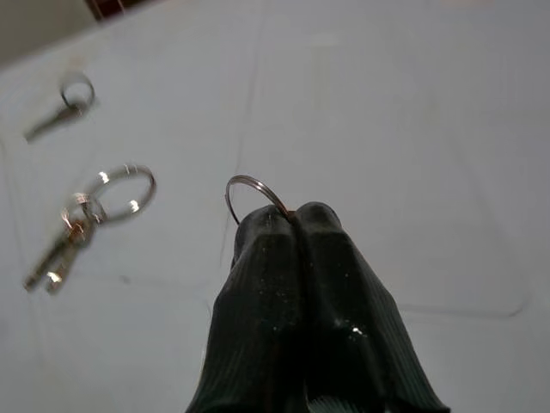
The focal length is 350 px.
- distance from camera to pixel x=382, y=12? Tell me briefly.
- Its depth is about 29.0 cm.
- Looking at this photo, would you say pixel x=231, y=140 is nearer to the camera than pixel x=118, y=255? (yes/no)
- No.
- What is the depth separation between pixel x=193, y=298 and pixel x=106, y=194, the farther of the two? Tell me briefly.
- 6.0 cm more distance.
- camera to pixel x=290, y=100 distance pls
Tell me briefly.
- Its depth is about 22.6 cm.
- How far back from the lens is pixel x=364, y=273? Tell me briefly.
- 6.5 cm, roughly.
